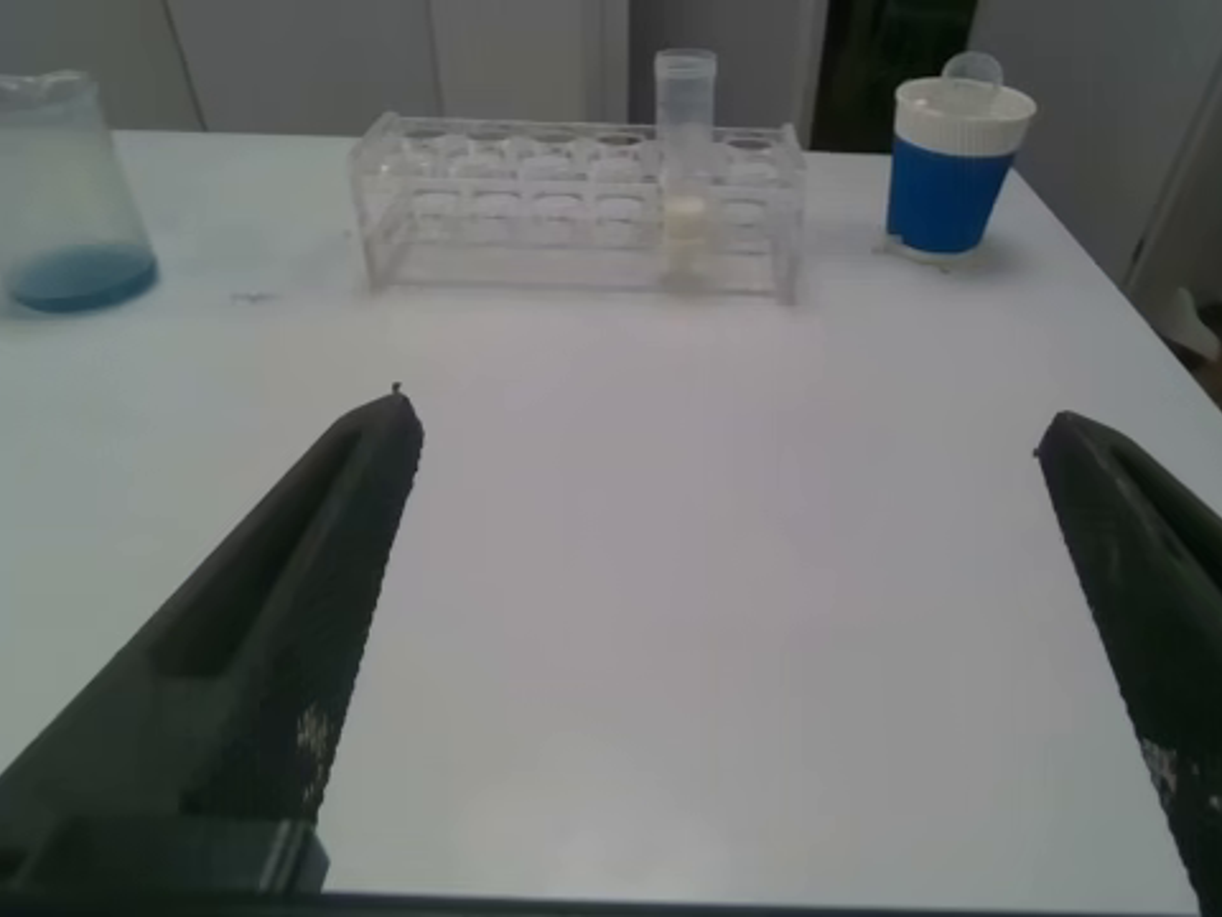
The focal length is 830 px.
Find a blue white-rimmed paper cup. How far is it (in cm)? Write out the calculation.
Location: (953, 141)
Endpoints: (953, 257), (967, 80)
Size in the image = sqrt((967 - 953)^2 + (257 - 80)^2) = 178 px
Physical size ≈ 9.9 cm
Depth = focal length * physical size / size in the image = 830 * 9.9 / 178 = 46.2 cm
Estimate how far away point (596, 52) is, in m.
1.014
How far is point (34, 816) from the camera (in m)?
0.062
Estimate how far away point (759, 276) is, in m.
0.476
